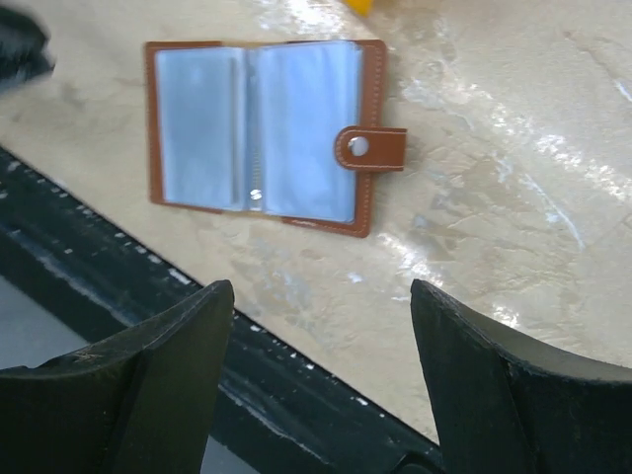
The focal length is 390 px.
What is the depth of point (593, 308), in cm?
20.6
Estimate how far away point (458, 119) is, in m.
0.20
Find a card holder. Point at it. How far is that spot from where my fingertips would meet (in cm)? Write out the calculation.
Where the fingertips would meet: at (320, 289), depth ≈ 14.9 cm
Card holder: at (258, 128), depth ≈ 22.6 cm
Forward = object depth − fingertip depth = 22.6 − 14.9 = 7.7 cm
Right of the fingertips ≈ -3.7 cm
Down from the fingertips ≈ -8.4 cm
Straight-line distance = √(forward² + right² + down²) = √(7.7² + (-3.7)² + (-8.4)²) = 12.0 cm
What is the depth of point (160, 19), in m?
0.24
